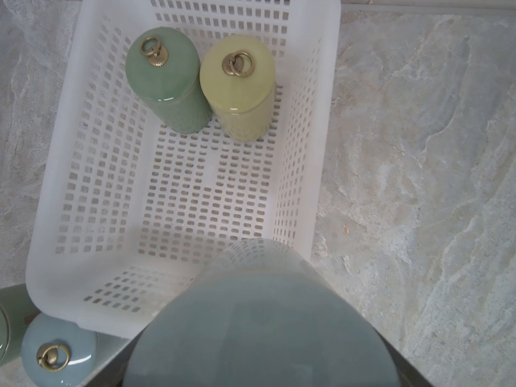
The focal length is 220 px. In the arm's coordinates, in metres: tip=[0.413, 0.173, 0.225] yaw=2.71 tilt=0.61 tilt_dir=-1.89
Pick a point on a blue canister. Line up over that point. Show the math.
Blue canister: at (58, 347)
Spot straight below the gripper: (269, 264)
Offset right in the image ≈ -0.206 m
Offset up in the image ≈ -0.066 m
Image right, in the arm's axes = (cos(yaw), sin(yaw)) = (cos(2.71), sin(2.71)) = (-0.908, 0.418)
Image up, in the arm's axes = (-sin(yaw), cos(yaw)) = (-0.418, -0.908)
Move = offset right × image right + offset up × image up = -0.206 × (-0.908, 0.418) + (-0.066) × (-0.418, -0.908) = (0.215, -0.026) m
New position = tip + move = (0.413, 0.173) + (0.215, -0.026) = (0.628, 0.147) m
Distance to move = √(0.215² + (-0.026)²) = 0.217 m
Lined up before the move (within 0.02 m)? 0.217 ≥ 0.02, so no
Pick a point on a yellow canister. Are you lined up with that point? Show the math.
Yellow canister: at (237, 70)
Spot straight below the gripper: (269, 264)
Offset right in the image ≈ -0.030 m
Offset up in the image ≈ 0.190 m
Image right, in the arm's axes = (cos(yaw), sin(yaw)) = (cos(2.71), sin(2.71)) = (-0.908, 0.418)
Image up, in the arm's axes = (-sin(yaw), cos(yaw)) = (-0.418, -0.908)
Move = offset right × image right + offset up × image up = -0.030 × (-0.908, 0.418) + 0.190 × (-0.418, -0.908) = (-0.052, -0.185) m
New position = tip + move = (0.413, 0.173) + (-0.052, -0.185) = (0.361, -0.012) m
Distance to move = √((-0.052)² + (-0.185)²) = 0.192 m
Lined up (within 0.02 m)? 0.192 ≥ 0.02, so no
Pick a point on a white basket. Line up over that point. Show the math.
White basket: at (151, 195)
Spot straight below the gripper: (269, 264)
Offset right in the image ≈ -0.175 m
Offset up in the image ≈ 0.091 m
Image right, in the arm's axes = (cos(yaw), sin(yaw)) = (cos(2.71), sin(2.71)) = (-0.908, 0.418)
Image up, in the arm's axes = (-sin(yaw), cos(yaw)) = (-0.418, -0.908)
Move = offset right × image right + offset up × image up = -0.175 × (-0.908, 0.418) + 0.091 × (-0.418, -0.908) = (0.121, -0.156) m
New position = tip + move = (0.413, 0.173) + (0.121, -0.156) = (0.534, 0.017) m
Distance to move = √(0.121² + (-0.156)²) = 0.197 m
Lined up before the move (within 0.02 m)? 0.197 ≥ 0.02, so no
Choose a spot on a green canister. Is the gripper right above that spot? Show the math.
Green canister: at (162, 66)
Spot straight below the gripper: (269, 264)
Offset right in the image ≈ -0.110 m
Offset up in the image ≈ 0.200 m
Image right, in the arm's axes = (cos(yaw), sin(yaw)) = (cos(2.71), sin(2.71)) = (-0.908, 0.418)
Image up, in the arm's axes = (-sin(yaw), cos(yaw)) = (-0.418, -0.908)
Move = offset right × image right + offset up × image up = -0.110 × (-0.908, 0.418) + 0.200 × (-0.418, -0.908) = (0.016, -0.228) m
New position = tip + move = (0.413, 0.173) + (0.016, -0.228) = (0.429, -0.055) m
Distance to move = √(0.016² + (-0.228)²) = 0.229 m
Lined up (within 0.02 m)? 0.229 ≥ 0.02, so no
